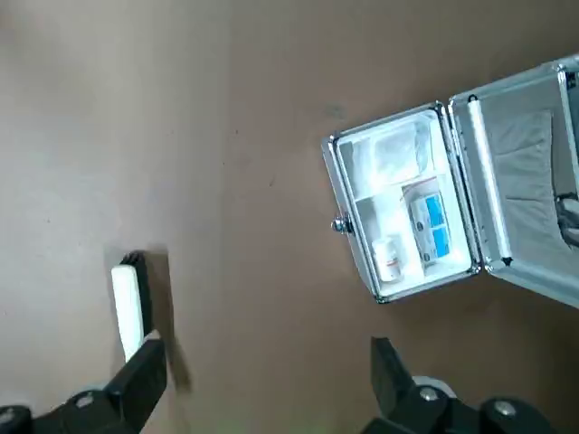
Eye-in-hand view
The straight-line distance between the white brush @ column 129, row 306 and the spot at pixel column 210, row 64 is 407 millimetres.
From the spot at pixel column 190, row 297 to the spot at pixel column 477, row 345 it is 536 millimetres.
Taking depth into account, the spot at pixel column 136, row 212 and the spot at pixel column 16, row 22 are 334 millimetres apart.
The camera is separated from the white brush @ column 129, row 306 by 560 millimetres.
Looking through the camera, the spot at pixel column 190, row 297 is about 618 millimetres away.
